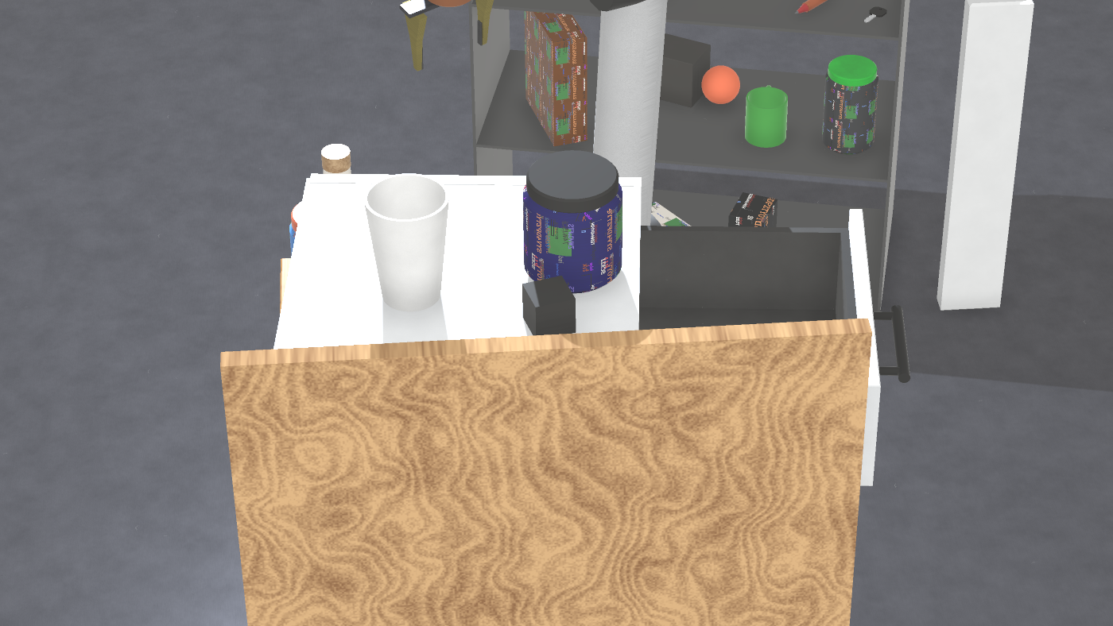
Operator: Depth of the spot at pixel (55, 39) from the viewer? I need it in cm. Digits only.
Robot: 538
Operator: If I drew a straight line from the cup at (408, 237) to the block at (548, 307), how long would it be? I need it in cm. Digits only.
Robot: 14
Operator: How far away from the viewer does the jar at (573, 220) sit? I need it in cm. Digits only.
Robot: 233
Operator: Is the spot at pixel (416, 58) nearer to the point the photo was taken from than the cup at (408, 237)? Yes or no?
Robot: no
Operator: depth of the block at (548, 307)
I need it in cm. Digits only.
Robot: 232
